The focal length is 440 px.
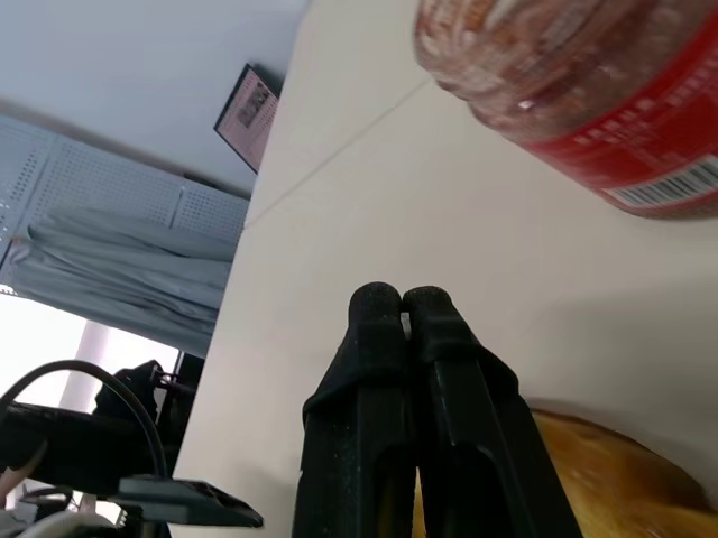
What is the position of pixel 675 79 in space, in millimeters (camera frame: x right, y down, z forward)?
(56, -33, 76)

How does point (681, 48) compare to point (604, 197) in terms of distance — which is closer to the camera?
point (681, 48)

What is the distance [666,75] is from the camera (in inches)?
2.97

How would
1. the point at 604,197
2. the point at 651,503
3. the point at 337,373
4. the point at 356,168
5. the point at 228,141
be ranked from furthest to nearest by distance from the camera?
1. the point at 228,141
2. the point at 356,168
3. the point at 604,197
4. the point at 651,503
5. the point at 337,373

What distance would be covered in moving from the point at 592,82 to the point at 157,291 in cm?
137.4

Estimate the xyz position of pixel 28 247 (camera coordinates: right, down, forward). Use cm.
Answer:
(-89.7, -6.7, 121.7)

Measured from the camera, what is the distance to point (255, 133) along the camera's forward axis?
1044 mm

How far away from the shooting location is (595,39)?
0.239ft

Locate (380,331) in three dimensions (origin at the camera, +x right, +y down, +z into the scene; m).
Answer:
(0.005, 0.010, 0.075)

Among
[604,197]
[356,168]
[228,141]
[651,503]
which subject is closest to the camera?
[651,503]

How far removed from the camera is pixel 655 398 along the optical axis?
11.1 centimetres

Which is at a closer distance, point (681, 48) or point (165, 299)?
point (681, 48)

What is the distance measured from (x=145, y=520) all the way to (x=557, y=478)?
200mm

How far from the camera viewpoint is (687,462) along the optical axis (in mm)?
102

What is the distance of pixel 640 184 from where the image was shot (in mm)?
102

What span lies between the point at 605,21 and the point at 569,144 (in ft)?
0.089

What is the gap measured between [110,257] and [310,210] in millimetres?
1099

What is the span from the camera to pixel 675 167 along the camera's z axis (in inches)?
3.67

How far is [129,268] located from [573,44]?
1.386 meters

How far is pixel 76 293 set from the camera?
123.8 cm

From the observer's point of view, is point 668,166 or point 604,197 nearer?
point 668,166

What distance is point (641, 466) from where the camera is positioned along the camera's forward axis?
0.096 meters
